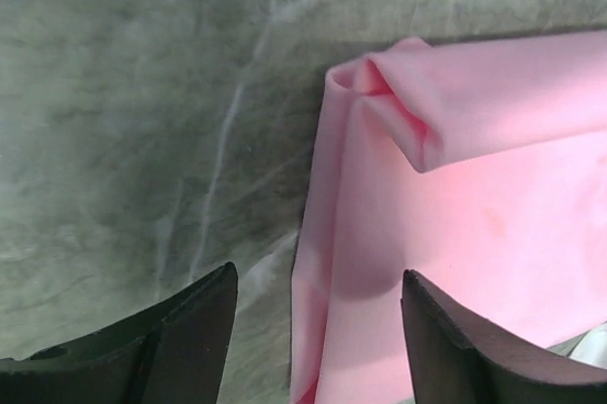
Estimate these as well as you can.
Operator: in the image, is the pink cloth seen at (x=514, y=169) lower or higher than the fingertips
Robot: higher
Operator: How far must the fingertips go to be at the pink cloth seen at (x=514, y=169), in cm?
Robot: 9.2 cm
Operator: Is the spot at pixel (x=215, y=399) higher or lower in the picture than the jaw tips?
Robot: lower
